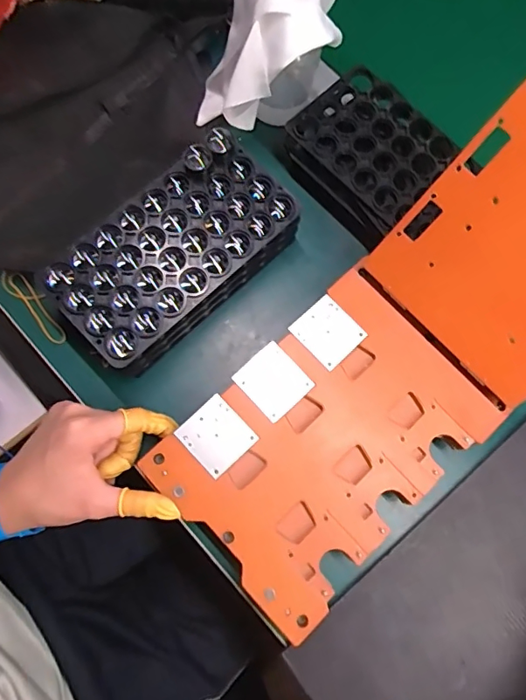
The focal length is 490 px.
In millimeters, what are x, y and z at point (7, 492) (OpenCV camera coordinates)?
(-180, 101, 345)

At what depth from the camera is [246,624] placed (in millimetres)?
520

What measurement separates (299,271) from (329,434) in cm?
15.1

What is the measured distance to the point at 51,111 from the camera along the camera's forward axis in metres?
0.426

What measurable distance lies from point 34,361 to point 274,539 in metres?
0.734

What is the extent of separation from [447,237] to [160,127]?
27.2 centimetres

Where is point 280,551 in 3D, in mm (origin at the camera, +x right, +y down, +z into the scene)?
(13, 145, 352)

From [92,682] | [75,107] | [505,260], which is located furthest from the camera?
[92,682]

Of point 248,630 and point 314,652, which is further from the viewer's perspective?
point 248,630

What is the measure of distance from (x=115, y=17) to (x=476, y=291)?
0.403 meters

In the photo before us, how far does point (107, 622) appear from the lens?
510 mm

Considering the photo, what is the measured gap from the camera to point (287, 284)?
1.433 ft

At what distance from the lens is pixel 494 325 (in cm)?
35.7

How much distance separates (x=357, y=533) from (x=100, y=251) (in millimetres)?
286

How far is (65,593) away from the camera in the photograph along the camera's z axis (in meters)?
0.509

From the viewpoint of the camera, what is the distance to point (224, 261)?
0.382 meters

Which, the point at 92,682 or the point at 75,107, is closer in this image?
the point at 75,107

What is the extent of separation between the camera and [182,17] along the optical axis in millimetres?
452

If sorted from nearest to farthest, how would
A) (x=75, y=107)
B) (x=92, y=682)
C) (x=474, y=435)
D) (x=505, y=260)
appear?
1. (x=505, y=260)
2. (x=474, y=435)
3. (x=75, y=107)
4. (x=92, y=682)

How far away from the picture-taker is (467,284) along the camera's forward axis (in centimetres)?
36.1

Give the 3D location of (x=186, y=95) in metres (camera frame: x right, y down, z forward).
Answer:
(-0.070, -0.234, 0.449)

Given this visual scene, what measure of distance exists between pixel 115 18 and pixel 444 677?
0.614 metres

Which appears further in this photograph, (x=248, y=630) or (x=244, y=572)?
(x=248, y=630)
